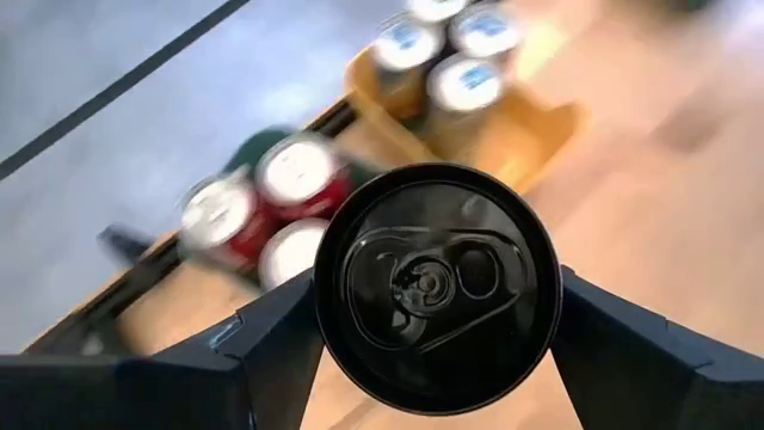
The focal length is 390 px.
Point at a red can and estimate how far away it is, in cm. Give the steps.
Location: (269, 196)
Edge pixels: (270, 204), (337, 156)
Apparent size = √((337 - 270)² + (204 - 156)²) = 82 px
Physical size ≈ 6.1 cm
Depth = focal length · physical size / apparent size = 390 · 6.1 / 82 = 29.0 cm
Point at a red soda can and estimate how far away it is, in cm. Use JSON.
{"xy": [301, 174], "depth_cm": 28.5}
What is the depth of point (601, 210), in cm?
39.6
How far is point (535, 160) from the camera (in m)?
0.417
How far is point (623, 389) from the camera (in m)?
0.068
